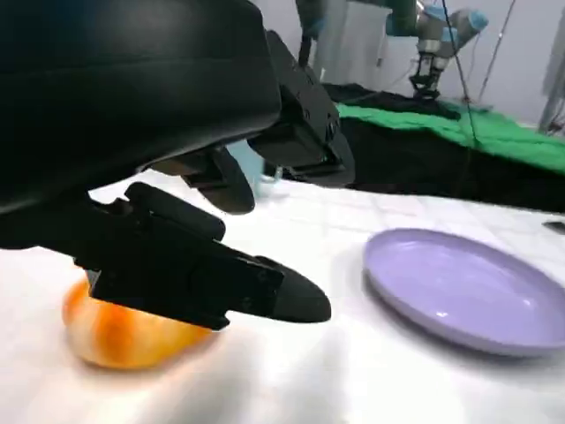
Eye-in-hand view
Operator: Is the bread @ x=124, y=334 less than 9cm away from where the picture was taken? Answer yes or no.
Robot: No.
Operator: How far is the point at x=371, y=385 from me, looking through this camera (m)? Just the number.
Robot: 0.235
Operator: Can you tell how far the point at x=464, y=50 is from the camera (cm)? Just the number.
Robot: 195.4
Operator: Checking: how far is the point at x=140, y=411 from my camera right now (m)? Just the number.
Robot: 0.195
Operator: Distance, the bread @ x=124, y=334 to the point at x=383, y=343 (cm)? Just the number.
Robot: 18.8
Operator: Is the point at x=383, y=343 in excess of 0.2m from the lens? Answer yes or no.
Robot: Yes.
